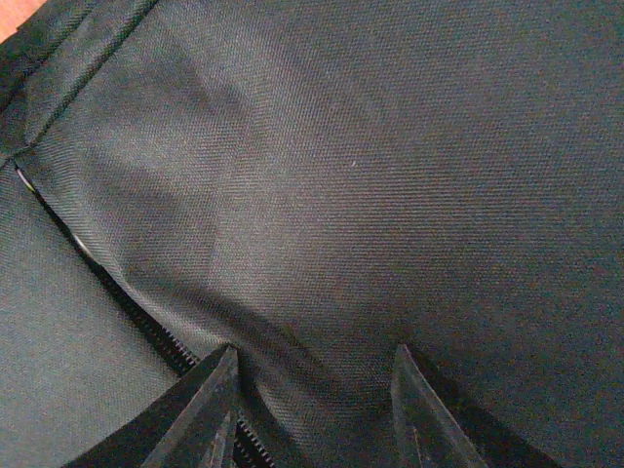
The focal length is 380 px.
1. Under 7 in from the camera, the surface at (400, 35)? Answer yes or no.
yes
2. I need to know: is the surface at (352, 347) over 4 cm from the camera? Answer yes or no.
yes
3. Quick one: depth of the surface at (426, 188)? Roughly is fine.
around 10 cm
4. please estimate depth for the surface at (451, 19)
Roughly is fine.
around 10 cm
